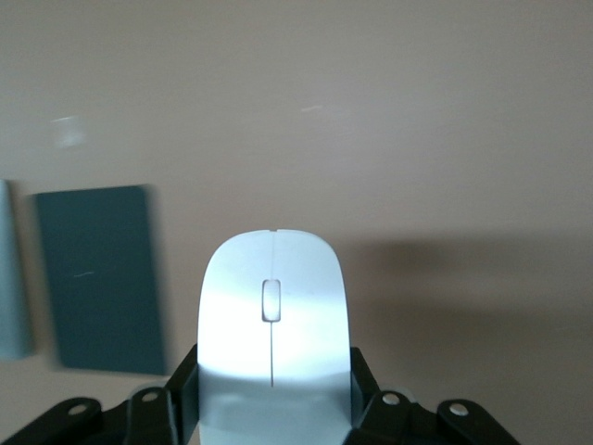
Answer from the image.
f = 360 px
Q: How far is it from pixel (x=478, y=317) over to pixel (x=163, y=326), in centimetres?
A: around 30.8 cm
Q: How far is it from pixel (x=182, y=222) over to the white mouse at pixel (x=274, y=311), in centimetres?
A: around 24.8 cm
Q: How far is it from pixel (x=220, y=423) over to pixel (x=63, y=112), in centimetres?
A: around 38.1 cm
Q: How far is it from pixel (x=207, y=185) over to pixel (x=211, y=326), in centimetres?
A: around 22.8 cm
Q: Is pixel (x=182, y=222) or the white mouse at pixel (x=274, y=311) the nearer one?
A: the white mouse at pixel (x=274, y=311)
Q: How far away from the viewer does pixel (x=163, y=326) sit, in centimetres?
A: around 38.1 cm
Q: the depth at pixel (x=207, y=185), in centimetres?
A: around 34.6 cm
